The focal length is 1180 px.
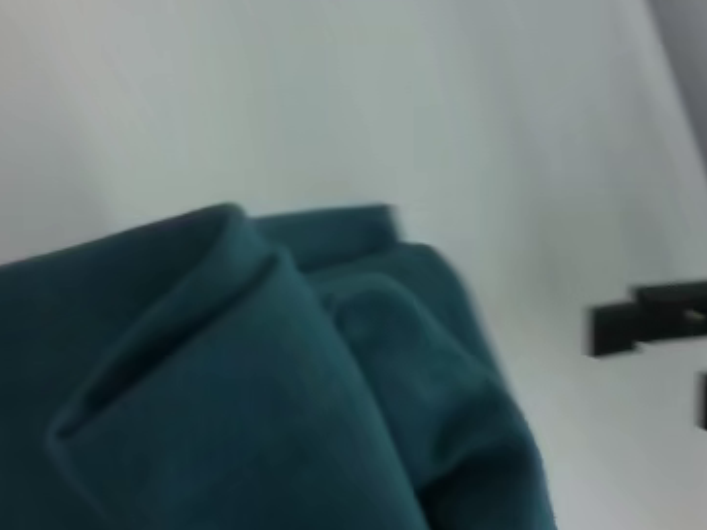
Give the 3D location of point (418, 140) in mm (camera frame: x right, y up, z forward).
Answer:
(28, 53, 508)

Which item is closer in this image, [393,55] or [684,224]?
[393,55]

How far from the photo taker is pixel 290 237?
15.94 inches

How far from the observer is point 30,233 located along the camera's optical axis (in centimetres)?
32.8

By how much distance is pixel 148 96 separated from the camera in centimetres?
38.3

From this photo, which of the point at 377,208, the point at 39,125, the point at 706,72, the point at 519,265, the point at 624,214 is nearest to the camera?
the point at 39,125

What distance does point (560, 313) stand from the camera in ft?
1.853

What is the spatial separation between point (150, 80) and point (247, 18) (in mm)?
66

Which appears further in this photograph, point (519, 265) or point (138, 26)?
point (519, 265)

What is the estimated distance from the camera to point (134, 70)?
1.250ft

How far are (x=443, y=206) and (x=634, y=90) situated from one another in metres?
0.258

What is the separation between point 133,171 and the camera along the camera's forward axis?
367 millimetres

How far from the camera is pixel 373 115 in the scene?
1.596 ft

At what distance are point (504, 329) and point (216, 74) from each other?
18.2 centimetres

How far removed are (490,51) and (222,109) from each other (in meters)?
0.214

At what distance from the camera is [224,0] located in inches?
16.86

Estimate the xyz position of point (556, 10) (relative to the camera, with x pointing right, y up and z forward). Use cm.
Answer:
(11.1, 14.0, 66.2)

